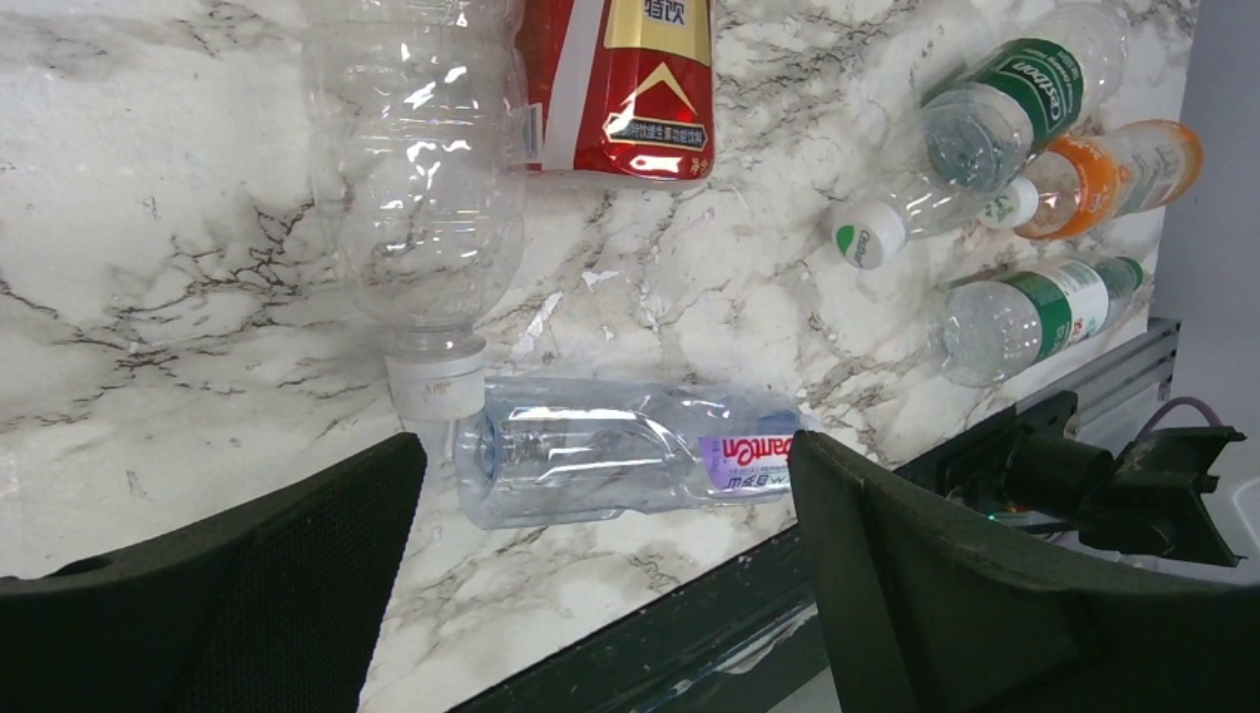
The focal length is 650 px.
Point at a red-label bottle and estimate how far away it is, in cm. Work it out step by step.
Pixel: (618, 75)
Opposite edges: (525, 92), (712, 92)
Apparent span = 712 - 525 = 187 px
Real span ≈ 6.0 cm
Distance = focal length · real span / apparent span = 650 · 6.0 / 187 = 20.9 cm
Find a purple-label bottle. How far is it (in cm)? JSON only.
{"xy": [624, 453], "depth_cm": 25.7}
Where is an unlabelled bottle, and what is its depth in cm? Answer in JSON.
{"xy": [416, 193], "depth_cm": 23.0}
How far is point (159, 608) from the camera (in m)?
0.066
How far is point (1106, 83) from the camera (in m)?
0.366
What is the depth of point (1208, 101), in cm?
58.9
